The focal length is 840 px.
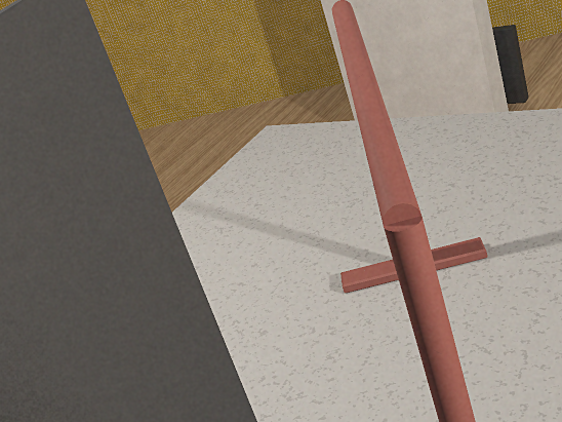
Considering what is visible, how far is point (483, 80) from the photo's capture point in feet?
8.833

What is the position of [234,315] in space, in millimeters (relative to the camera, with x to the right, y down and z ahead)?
(-54, 122, 971)

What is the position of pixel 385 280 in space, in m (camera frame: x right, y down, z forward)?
(0.115, 0.077, 0.934)

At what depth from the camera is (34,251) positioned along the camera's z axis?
39.5cm

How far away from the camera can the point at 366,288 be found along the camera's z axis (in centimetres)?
94.0

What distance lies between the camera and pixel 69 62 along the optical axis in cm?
44.5

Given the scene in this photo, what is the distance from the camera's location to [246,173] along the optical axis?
132.0 cm

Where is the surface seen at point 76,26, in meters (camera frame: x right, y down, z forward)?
(-0.113, -0.102, 0.456)

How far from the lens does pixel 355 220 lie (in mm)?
1083

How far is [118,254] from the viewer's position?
465 millimetres

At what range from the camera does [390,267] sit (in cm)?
94.0

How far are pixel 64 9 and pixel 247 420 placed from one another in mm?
311

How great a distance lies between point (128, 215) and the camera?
48.1 centimetres
